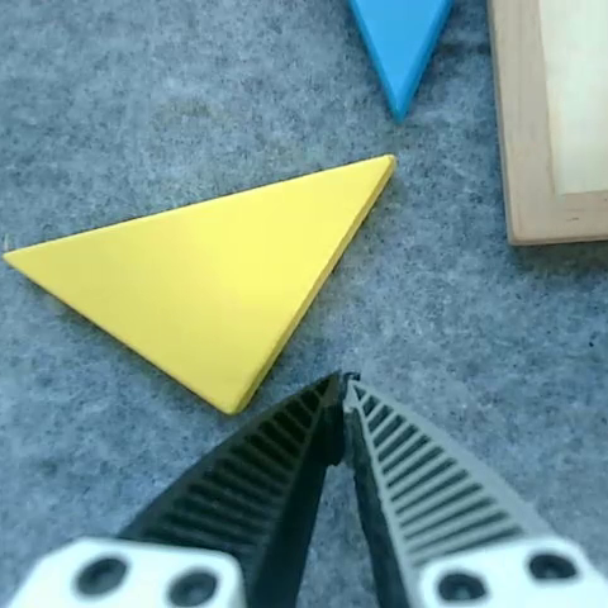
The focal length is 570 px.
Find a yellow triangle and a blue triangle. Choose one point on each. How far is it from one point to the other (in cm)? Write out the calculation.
Yellow triangle: at (213, 285), depth ≈ 12.4 cm
Blue triangle: at (400, 31), depth ≈ 12.3 cm
Difference in the image plane ≈ 6.8 cm
Depth difference = 12.4 - 12.3 = 0.1 cm
Total distance = √(difference in the image plane² + depth difference²) = √(6.8² + 0.1²) = 6.8 cm
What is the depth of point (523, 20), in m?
0.12
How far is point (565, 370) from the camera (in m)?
0.12
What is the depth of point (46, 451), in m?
0.14
